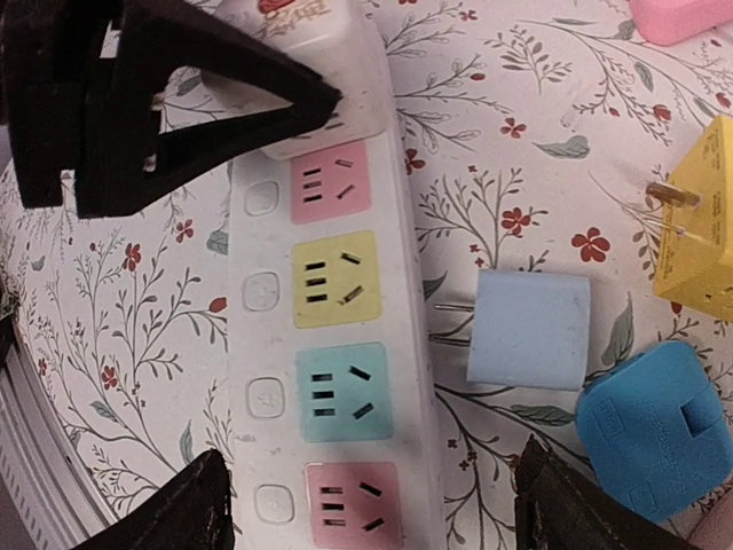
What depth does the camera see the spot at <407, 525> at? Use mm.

The camera is 113 millimeters from the spot at <407, 525>.

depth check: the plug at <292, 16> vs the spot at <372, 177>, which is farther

The spot at <372, 177> is the farther one.

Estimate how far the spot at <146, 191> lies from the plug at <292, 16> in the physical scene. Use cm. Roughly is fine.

roughly 7 centimeters

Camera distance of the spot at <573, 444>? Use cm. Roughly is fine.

Maybe 13 centimeters.

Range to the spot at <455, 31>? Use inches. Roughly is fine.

Roughly 8 inches.

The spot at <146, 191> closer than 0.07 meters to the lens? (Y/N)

N

